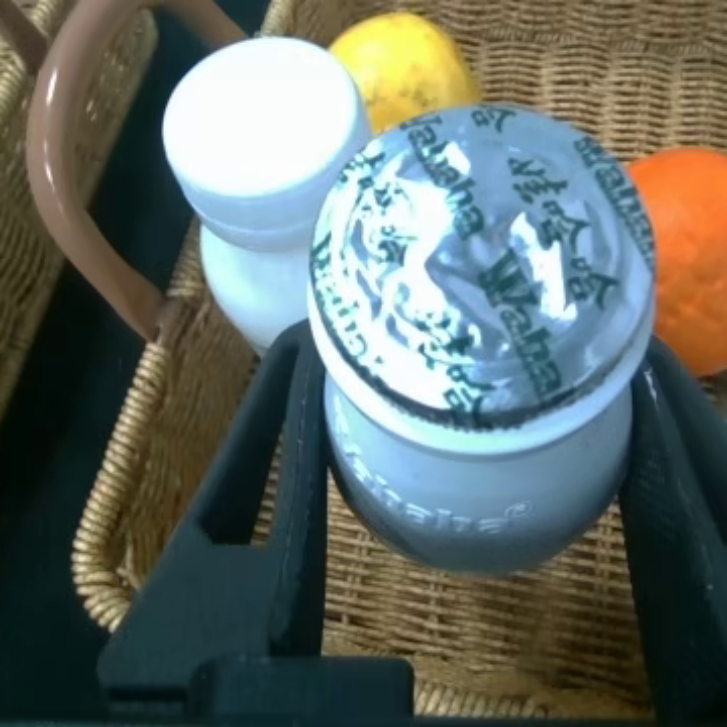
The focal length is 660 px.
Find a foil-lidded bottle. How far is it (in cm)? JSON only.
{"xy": [481, 346], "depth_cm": 6.6}
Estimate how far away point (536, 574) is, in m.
0.235
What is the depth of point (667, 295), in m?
0.199
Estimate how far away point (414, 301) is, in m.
0.067
